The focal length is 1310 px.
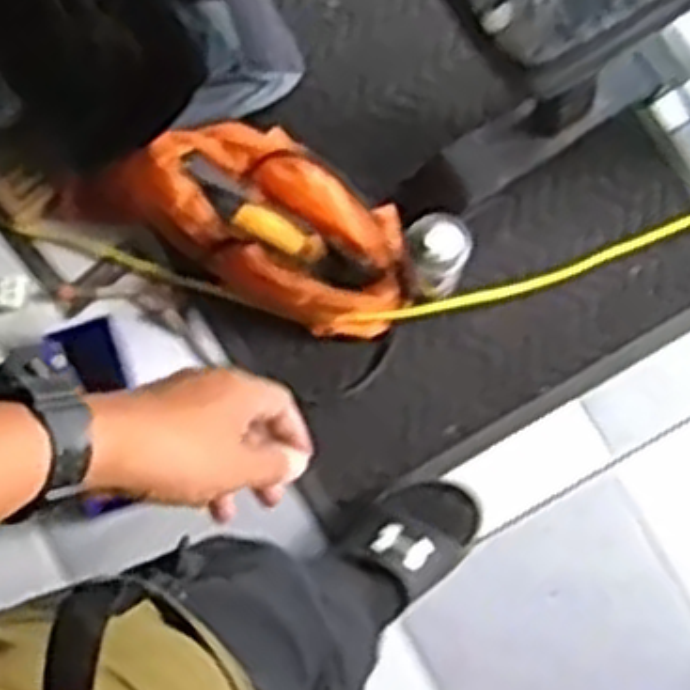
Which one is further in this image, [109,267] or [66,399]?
[109,267]

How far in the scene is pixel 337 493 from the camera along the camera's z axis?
1.501 m

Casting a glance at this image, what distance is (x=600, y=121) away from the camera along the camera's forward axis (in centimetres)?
148.8

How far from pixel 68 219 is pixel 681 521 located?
2.573 feet

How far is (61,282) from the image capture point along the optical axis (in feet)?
5.015

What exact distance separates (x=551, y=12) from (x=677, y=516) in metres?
0.659

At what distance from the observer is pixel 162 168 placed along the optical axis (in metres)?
1.410

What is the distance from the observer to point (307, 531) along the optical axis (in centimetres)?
149.5

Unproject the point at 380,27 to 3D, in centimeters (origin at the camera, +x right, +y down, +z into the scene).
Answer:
(4.3, -37.8, 154.2)

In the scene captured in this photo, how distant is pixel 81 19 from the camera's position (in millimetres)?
1487

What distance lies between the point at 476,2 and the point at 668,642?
773 millimetres

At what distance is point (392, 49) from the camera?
1.549 metres

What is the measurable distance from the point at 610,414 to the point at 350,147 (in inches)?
17.44

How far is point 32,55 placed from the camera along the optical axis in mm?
1520

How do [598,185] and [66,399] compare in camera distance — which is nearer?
[66,399]

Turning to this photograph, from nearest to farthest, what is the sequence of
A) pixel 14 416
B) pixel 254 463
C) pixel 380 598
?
pixel 14 416
pixel 254 463
pixel 380 598

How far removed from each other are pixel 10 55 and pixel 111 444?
1074 mm

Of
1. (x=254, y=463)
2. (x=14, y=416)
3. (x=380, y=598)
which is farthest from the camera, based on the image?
(x=380, y=598)

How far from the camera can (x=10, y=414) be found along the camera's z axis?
0.548m

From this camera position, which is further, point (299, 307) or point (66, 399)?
point (299, 307)

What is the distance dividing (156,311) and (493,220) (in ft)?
1.323

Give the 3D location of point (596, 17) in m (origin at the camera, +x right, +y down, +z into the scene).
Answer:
(0.212, -0.275, 1.093)

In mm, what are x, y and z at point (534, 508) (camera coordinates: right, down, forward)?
(214, 184, 1487)
